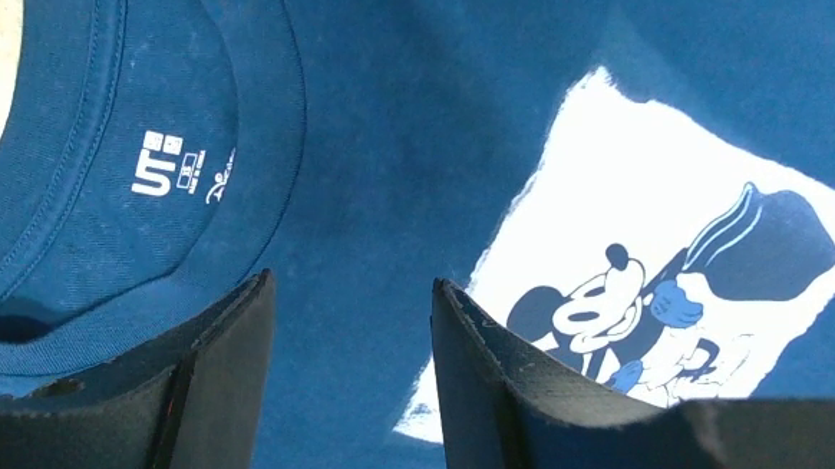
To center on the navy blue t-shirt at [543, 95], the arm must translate right.
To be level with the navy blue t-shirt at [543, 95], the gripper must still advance 82 mm.
